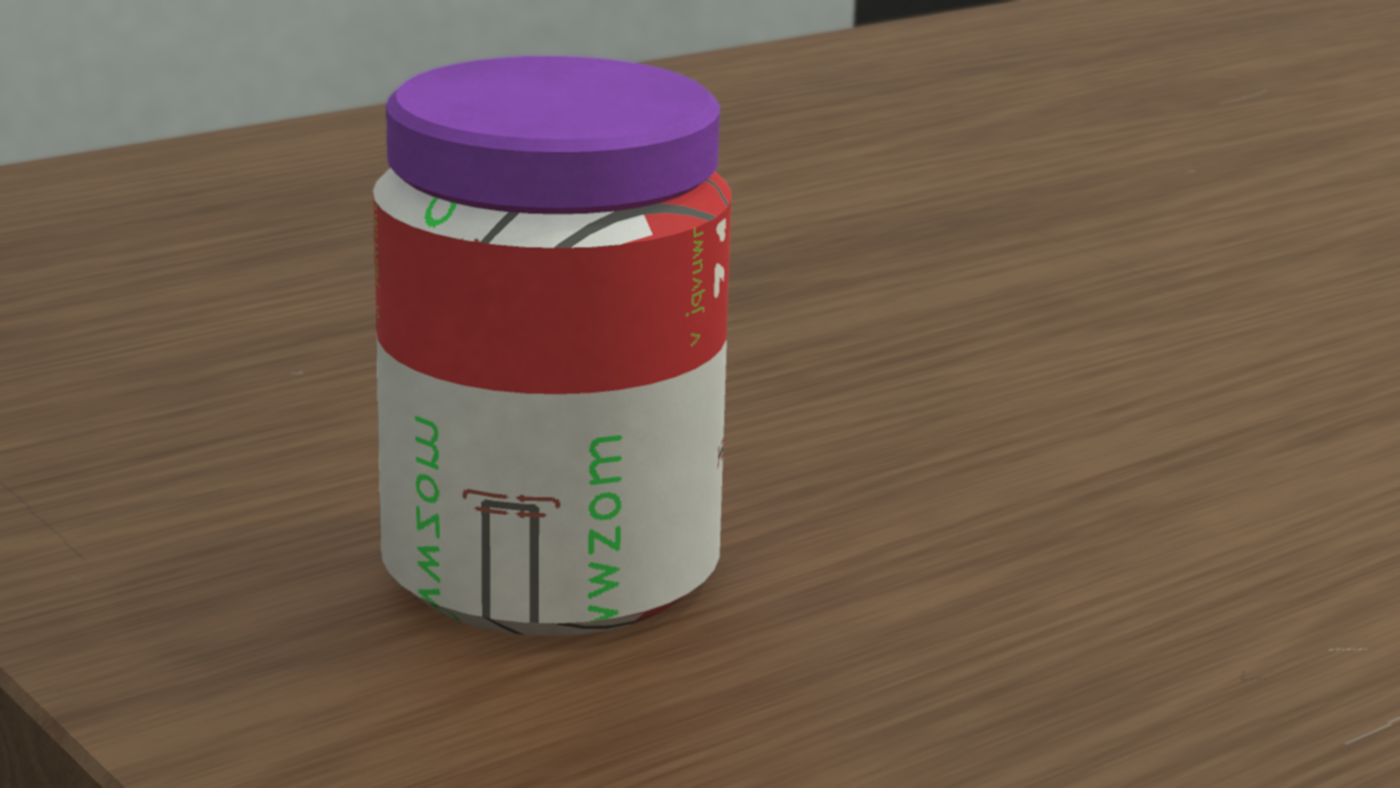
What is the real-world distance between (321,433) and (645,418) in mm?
139

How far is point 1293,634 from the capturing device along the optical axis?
53.2 cm

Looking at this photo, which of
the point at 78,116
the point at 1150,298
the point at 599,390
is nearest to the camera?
the point at 599,390

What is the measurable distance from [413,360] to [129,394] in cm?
15.8

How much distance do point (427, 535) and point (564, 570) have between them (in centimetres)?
3.0

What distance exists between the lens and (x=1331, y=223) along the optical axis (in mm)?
795

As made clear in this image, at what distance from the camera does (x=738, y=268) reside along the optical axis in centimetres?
73.9

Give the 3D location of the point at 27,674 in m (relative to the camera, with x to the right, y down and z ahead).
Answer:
(-0.132, 0.055, 0.501)

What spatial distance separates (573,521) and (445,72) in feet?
0.319

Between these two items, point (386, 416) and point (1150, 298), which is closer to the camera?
point (386, 416)

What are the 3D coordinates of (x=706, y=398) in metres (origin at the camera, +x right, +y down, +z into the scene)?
(0.001, 0.001, 0.517)

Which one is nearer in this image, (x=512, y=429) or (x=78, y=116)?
(x=512, y=429)

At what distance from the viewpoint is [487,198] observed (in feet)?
1.593

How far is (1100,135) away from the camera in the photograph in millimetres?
881

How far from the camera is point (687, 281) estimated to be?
501mm

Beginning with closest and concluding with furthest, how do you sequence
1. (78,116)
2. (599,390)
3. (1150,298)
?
1. (599,390)
2. (1150,298)
3. (78,116)

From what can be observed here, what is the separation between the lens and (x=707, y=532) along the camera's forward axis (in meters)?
0.531

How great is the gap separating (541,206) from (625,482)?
6.0 cm

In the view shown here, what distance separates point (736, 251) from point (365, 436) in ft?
0.569

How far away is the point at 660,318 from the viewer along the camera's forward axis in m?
0.498

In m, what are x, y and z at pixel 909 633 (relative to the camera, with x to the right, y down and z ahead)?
(0.043, 0.050, 0.527)

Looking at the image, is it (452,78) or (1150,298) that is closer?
(452,78)

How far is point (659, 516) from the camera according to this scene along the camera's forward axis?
1.688 feet
